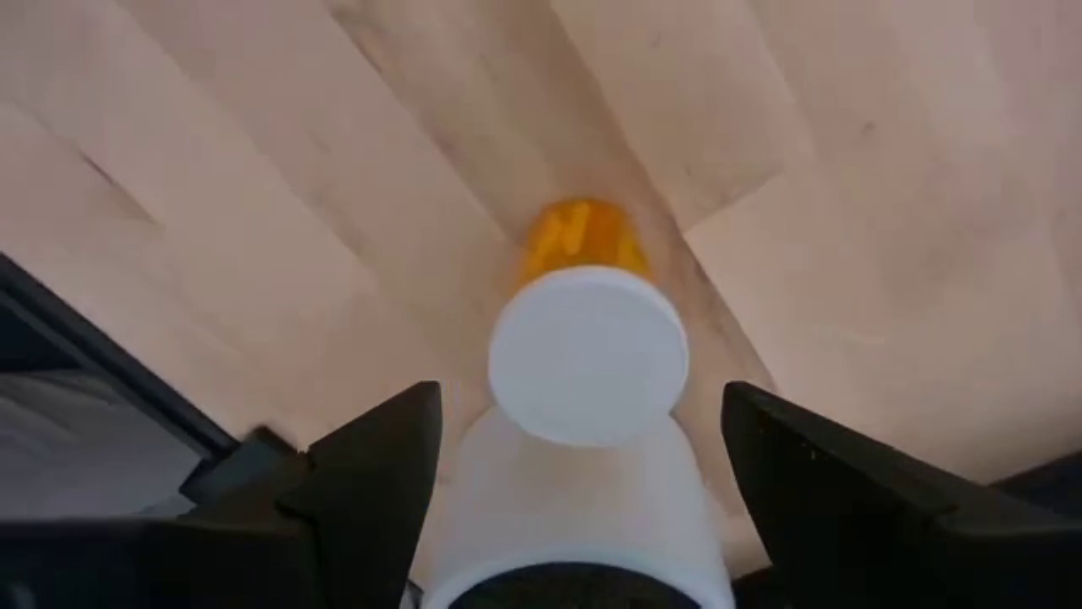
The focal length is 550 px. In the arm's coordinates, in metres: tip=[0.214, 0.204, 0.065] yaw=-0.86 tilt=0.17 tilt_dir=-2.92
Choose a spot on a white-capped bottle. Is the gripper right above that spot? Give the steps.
White-capped bottle: pixel (589, 352)
Going straight down, the gripper lands at: (590, 379)
Offset right in the picture ≈ -0.001 m
Offset up in the picture ≈ 0.007 m
Picture right, in the arm's axes = (cos(yaw), sin(yaw)) = (cos(-0.86), sin(-0.86)) = (0.652, -0.758)
Picture up, in the arm's axes = (-sin(yaw), cos(yaw)) = (0.758, 0.652)
Move = offset right · picture right + offset up · picture up = -0.001 · (0.652, -0.758) + 0.007 · (0.758, 0.652) = (0.005, 0.005) m
New position = tip + move = (0.214, 0.204) + (0.005, 0.005) = (0.219, 0.209) m
Distance to move = √(0.005² + 0.005²) = 0.007 m
Lined up (within 0.02 m)? 0.007 < 0.02, so yes
